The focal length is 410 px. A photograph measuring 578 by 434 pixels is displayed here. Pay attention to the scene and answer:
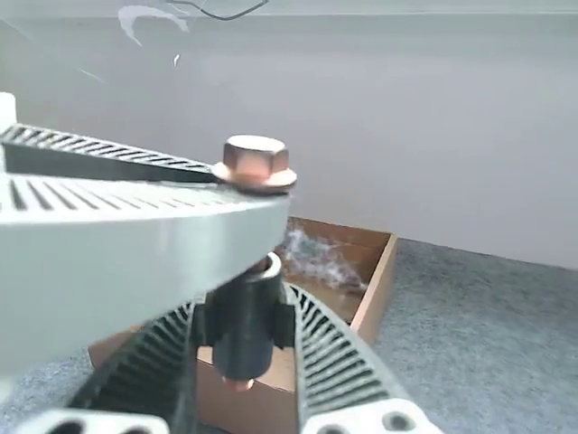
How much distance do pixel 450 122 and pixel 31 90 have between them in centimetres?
58.0

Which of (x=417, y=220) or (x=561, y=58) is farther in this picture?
(x=417, y=220)

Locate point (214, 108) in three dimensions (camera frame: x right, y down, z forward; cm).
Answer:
(-8.3, -12.2, 49.7)

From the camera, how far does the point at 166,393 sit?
8.2cm

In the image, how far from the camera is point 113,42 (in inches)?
20.21

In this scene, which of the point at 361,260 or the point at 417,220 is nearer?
the point at 361,260

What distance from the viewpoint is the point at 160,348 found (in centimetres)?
9.3

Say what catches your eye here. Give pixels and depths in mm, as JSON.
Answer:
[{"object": "dark sleeve", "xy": [239, 329], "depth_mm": 111}]

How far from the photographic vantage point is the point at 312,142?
468 mm

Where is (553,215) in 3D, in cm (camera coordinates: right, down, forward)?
(26.3, 0.6, 40.2)

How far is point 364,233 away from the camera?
0.377 metres

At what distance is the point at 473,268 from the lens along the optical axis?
426 mm

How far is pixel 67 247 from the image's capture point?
0.057 m

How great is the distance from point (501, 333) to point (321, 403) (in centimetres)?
31.7

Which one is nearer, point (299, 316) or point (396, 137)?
point (299, 316)

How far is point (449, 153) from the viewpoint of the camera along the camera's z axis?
1.368 ft

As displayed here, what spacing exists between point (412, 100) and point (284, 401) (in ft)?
1.009

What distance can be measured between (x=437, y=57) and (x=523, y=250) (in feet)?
0.710
